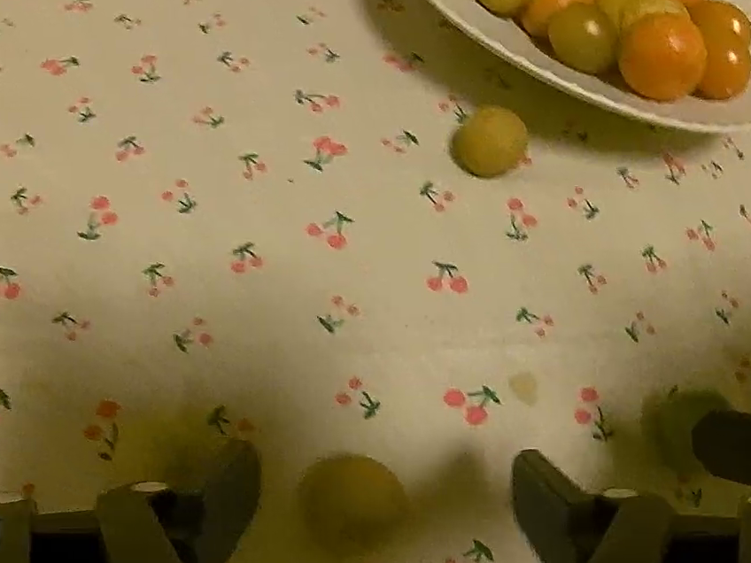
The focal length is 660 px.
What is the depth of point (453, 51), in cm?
28.8
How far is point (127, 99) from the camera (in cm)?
24.5
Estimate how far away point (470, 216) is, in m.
0.24
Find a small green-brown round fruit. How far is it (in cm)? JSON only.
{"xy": [491, 142], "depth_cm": 23.8}
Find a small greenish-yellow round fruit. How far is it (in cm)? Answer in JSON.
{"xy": [352, 498], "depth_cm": 16.9}
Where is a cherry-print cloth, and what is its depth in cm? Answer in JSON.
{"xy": [127, 195], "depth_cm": 22.3}
